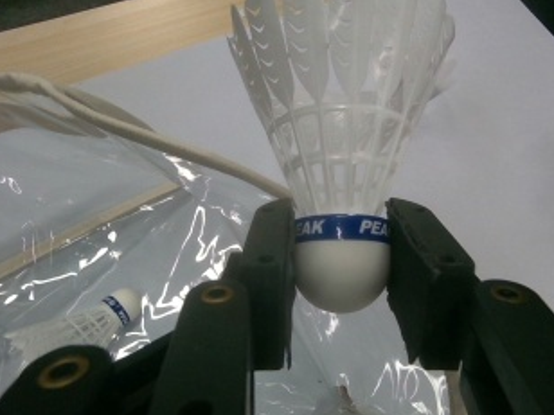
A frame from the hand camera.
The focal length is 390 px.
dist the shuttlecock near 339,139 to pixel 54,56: 415mm
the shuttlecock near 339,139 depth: 88mm
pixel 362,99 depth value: 86mm
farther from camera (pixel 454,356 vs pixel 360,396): pixel 360,396
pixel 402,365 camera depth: 333mm
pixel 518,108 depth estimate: 475mm
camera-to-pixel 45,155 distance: 350mm
